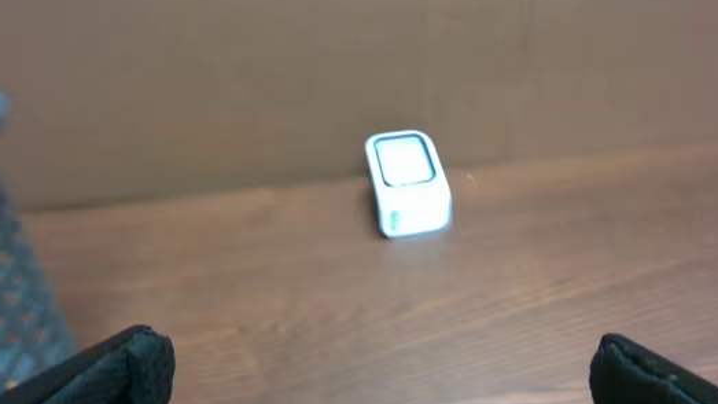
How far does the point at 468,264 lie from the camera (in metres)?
0.535

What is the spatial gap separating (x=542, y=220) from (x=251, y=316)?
390mm

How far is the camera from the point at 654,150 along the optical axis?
27.99 inches

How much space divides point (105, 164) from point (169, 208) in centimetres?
11.5

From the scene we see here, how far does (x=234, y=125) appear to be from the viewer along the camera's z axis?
2.096 ft

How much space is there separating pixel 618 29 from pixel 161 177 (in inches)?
27.38

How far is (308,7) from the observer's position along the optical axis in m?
0.547

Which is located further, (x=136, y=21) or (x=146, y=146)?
(x=146, y=146)

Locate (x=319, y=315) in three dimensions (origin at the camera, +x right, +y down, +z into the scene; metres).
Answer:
(-0.043, 0.123, 0.488)

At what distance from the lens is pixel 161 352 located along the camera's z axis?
3.94 inches

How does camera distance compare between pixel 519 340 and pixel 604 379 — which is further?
pixel 519 340

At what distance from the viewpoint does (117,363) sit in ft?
0.275

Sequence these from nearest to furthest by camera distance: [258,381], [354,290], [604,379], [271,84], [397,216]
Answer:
1. [604,379]
2. [258,381]
3. [354,290]
4. [397,216]
5. [271,84]

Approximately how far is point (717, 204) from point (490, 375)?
0.444 meters

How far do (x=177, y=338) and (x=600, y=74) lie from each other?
66.0 cm

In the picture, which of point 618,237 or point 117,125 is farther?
point 117,125

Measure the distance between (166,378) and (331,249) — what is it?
0.468 m

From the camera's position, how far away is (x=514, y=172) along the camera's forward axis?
68.2 centimetres

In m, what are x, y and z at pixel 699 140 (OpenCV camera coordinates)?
(0.577, -0.104, 0.726)

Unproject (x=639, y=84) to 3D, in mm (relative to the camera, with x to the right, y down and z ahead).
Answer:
(427, -179, 656)

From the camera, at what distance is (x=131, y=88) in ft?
1.950

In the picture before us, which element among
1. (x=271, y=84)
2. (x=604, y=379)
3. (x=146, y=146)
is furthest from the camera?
(x=146, y=146)

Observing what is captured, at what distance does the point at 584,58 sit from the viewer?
0.622 metres
